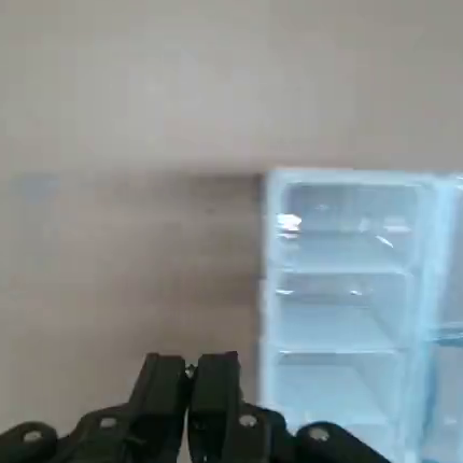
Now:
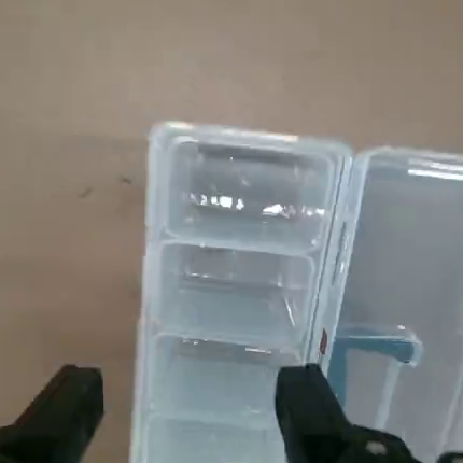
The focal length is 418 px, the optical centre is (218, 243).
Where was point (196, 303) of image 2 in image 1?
[290, 317]
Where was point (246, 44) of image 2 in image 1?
[314, 83]
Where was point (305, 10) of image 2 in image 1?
[365, 47]
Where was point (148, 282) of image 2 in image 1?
[268, 308]
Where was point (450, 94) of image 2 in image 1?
out of view
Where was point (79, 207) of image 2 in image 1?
[170, 241]
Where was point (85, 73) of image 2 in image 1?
[169, 121]
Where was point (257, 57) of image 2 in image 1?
[325, 93]
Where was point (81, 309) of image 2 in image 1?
[177, 332]
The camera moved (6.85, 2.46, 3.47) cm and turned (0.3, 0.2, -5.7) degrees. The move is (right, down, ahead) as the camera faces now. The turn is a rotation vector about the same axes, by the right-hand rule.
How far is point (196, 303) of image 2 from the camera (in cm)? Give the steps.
In image 1: (290, 317)
Lens distortion: small
Without the rotation = (290, 317) rotated by (-0.3, -0.2, 5.7) degrees = (281, 326)
Disparity in x = 281 − 196 = 85 px
Pixels from centre = 281 − 218 = 63 px
Depth = (focal length × move right − pixels from centre × move ahead) ÷ disparity = (418 × 6.85 − 63 × 3.47) ÷ 85 = (2863.3 − 218.61) ÷ 85 = 2644.69 ÷ 85 = 31.1 cm
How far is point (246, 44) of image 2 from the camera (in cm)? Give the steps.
In image 1: (314, 83)
Lens distortion: small
Without the rotation = (314, 83) rotated by (-0.3, -0.2, 5.7) degrees = (328, 96)
Disparity in x = 328 − 246 = 82 px
Pixels from centre = 328 − 218 = 110 px
Depth = (focal length × move right − pixels from centre × move ahead) ÷ disparity = (418 × 6.85 − 110 × 3.47) ÷ 82 = (2863.3 − 381.7) ÷ 82 = 2481.6 ÷ 82 = 30.3 cm
